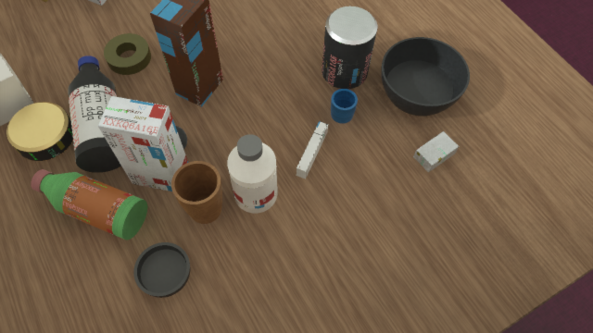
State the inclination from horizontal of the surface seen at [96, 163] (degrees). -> 90
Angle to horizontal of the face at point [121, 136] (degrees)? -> 90
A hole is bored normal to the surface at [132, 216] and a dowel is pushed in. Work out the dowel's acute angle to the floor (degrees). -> 1
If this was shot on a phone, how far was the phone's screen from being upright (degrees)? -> 61
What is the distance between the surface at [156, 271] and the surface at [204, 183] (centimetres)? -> 12.9
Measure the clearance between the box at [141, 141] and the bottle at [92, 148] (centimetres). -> 1.1
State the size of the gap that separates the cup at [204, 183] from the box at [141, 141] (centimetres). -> 1.3
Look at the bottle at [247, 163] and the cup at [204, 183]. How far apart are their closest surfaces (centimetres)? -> 1.2
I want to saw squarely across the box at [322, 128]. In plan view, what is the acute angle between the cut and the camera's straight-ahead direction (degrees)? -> 67
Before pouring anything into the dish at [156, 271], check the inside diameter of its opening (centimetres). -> 6.2
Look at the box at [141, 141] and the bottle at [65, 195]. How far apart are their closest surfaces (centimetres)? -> 2.4
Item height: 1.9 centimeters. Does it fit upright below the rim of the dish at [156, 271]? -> no
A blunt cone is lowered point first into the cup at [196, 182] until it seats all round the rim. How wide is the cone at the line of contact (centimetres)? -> 5.3
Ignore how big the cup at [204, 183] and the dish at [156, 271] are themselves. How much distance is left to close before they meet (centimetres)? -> 4.0
